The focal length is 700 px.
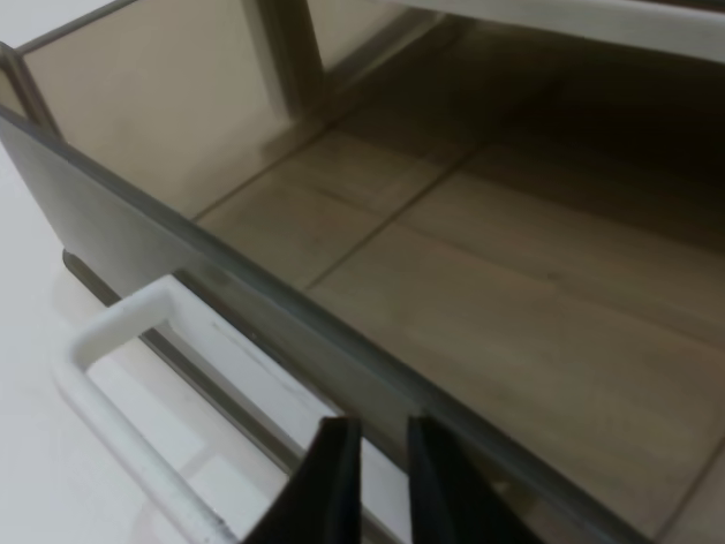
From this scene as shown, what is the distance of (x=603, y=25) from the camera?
176mm

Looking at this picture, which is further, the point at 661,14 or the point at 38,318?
the point at 38,318

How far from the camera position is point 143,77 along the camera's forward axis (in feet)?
0.904

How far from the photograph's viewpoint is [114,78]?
0.877ft

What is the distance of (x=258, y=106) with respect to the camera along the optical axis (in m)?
0.325

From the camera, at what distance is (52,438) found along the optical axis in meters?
0.224

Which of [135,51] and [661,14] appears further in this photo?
[135,51]

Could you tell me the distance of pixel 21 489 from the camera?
0.213 m

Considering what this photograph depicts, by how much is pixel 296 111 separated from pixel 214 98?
0.048 metres

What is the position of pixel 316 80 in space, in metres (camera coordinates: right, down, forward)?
(-0.022, -0.093, 0.343)

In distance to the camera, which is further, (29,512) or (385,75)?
(385,75)

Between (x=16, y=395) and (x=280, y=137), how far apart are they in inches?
6.48

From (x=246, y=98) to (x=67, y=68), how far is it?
0.276 ft

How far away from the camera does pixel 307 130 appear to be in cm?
34.2

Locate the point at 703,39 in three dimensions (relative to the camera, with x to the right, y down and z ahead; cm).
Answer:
(7.9, -5.4, 16.4)

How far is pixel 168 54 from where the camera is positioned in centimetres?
27.9
